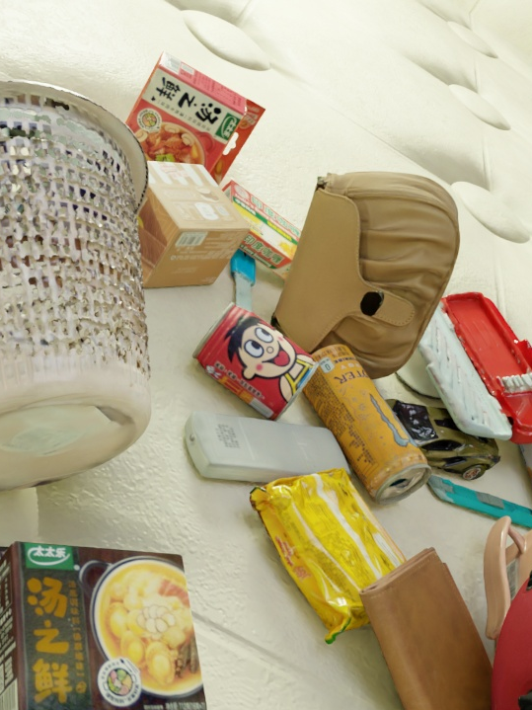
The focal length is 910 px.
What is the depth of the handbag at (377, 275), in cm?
85.7
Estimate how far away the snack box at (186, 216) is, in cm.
86.1
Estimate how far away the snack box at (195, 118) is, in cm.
97.2
